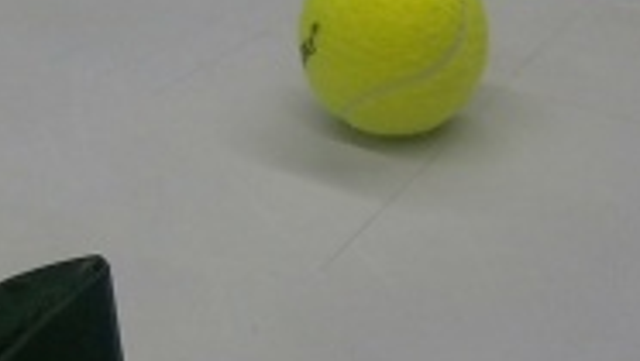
**How much greater is the camera distance to the spot at pixel x=442, y=214 than to the spot at pixel x=621, y=355 (cm)? Tell me briefly.**
Around 5.6cm, I think.

**Under 10cm from the camera, the spot at pixel x=314, y=324? True or false?**
False

**Of the two, the spot at pixel x=149, y=5 and the spot at pixel x=428, y=307, which is closest to the camera? Answer in a sentence.**
The spot at pixel x=428, y=307 is closest.

**How far do you reckon the spot at pixel x=548, y=166 is from the spot at pixel x=149, y=5 (cm)? Tell me briefly.**
23.3cm

